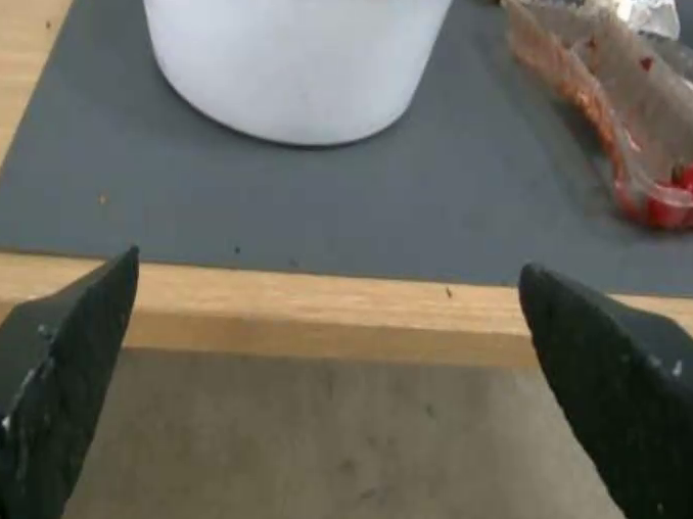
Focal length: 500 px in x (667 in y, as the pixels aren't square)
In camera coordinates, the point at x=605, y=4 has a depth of 517 millimetres.
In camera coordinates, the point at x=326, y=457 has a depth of 1038 millimetres.
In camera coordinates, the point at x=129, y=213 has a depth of 246 millimetres.
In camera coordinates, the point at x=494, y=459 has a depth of 1138 millimetres.
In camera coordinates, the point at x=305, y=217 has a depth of 273 millimetres.
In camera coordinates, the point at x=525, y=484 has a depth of 1123 millimetres.
